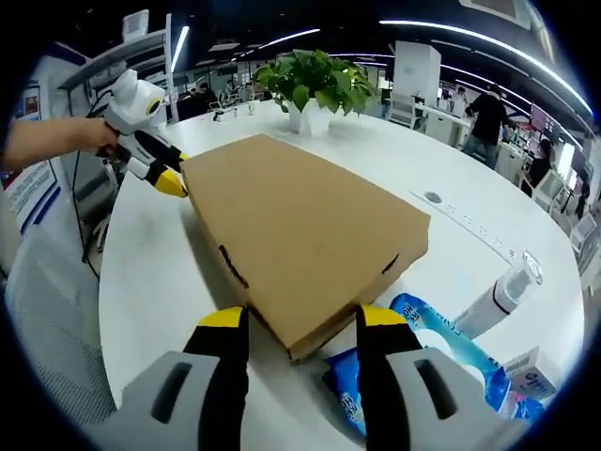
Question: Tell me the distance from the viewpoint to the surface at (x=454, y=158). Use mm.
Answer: 536 mm

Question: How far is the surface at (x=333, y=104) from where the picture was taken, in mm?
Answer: 503 mm

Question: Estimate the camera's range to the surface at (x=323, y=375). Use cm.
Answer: 12.9 cm

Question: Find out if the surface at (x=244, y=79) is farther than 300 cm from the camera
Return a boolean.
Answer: True

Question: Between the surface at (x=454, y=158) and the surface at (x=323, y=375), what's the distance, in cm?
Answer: 77.2 cm

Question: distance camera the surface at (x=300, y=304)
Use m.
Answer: 0.096 m

